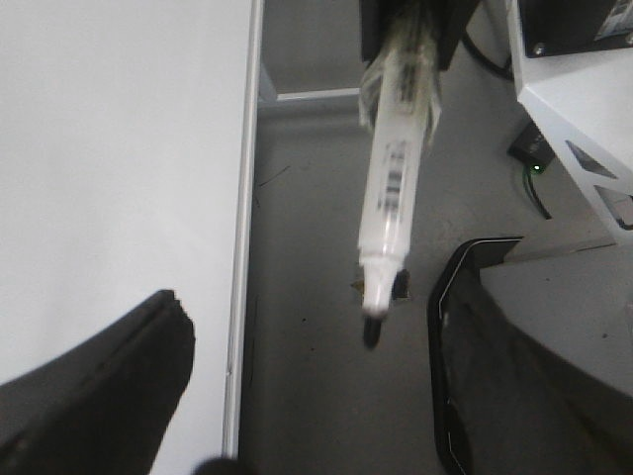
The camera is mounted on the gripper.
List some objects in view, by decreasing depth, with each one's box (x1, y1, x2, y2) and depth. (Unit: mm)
- white metal frame: [259, 62, 359, 108], 1186 mm
- white metal frame: [508, 0, 633, 244], 402 mm

